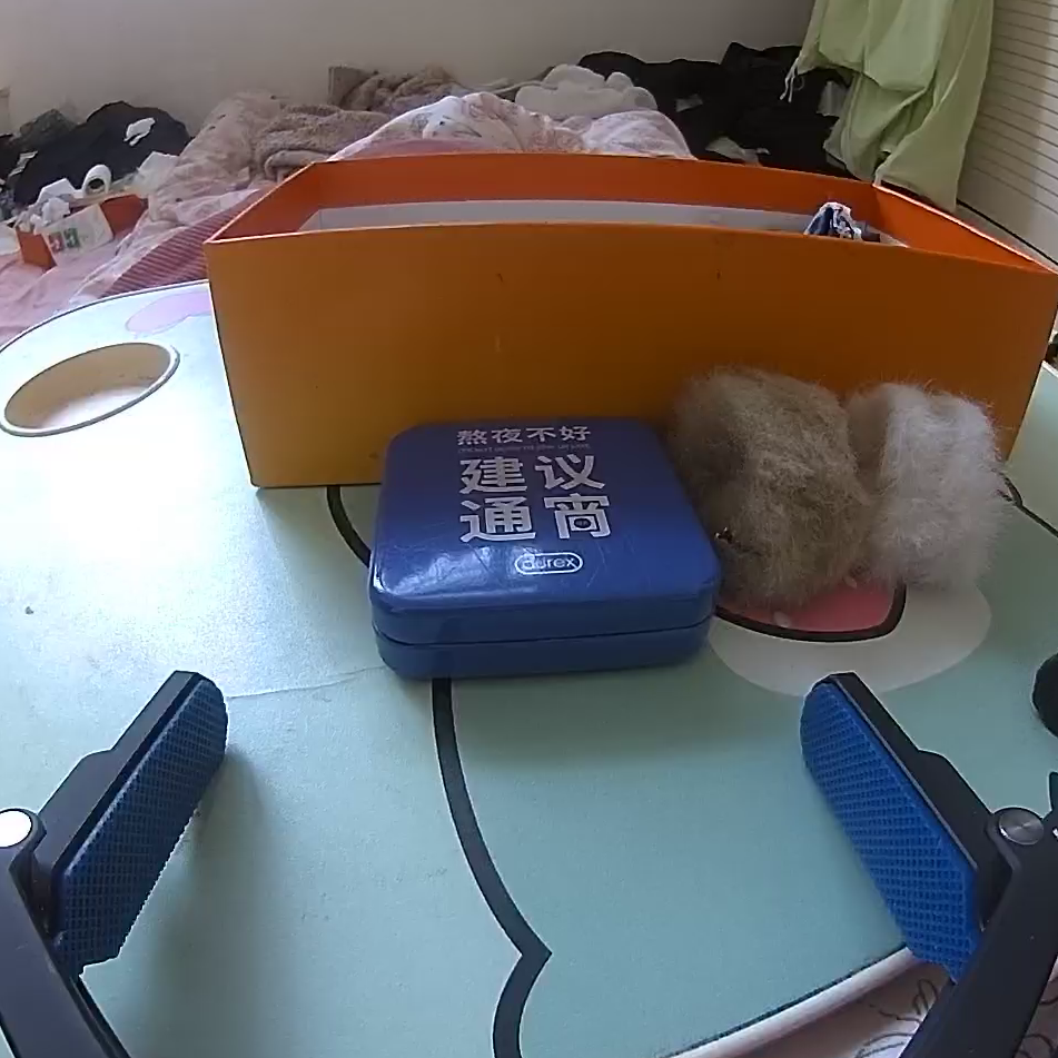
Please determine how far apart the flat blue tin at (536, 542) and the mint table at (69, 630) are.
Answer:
12.2 cm or so.
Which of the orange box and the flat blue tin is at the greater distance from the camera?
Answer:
Probably the orange box.
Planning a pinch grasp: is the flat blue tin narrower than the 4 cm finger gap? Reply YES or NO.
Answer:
NO
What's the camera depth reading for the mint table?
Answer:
14.8 cm from the camera.
